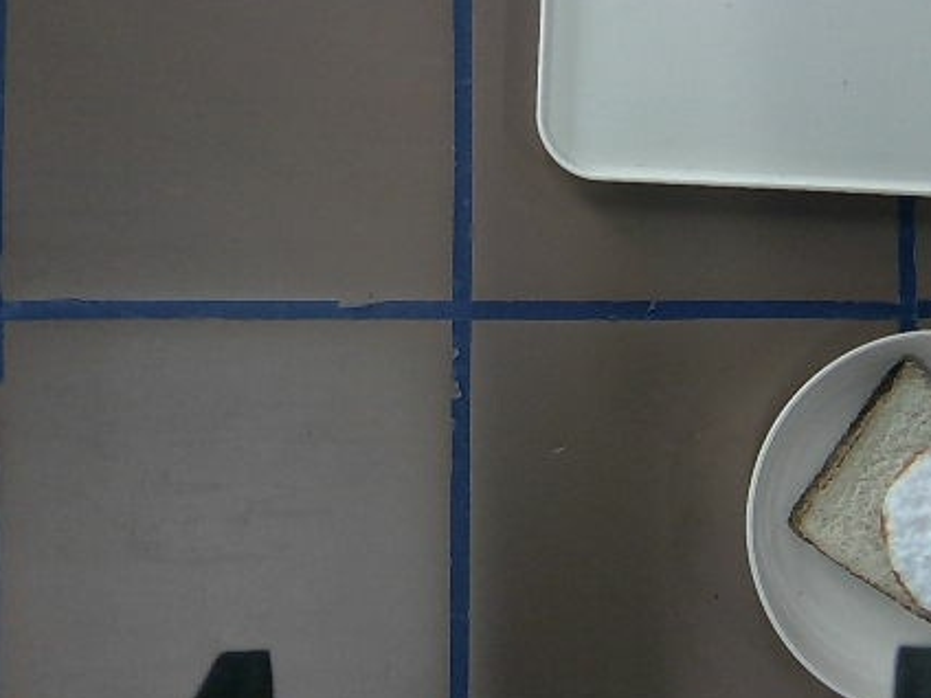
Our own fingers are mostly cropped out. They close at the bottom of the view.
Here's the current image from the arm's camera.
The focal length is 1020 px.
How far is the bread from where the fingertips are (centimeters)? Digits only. 41.7
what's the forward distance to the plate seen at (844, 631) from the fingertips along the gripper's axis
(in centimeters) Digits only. 35.8
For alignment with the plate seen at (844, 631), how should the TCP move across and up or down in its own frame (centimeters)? 16.7 to the right and 15.1 down
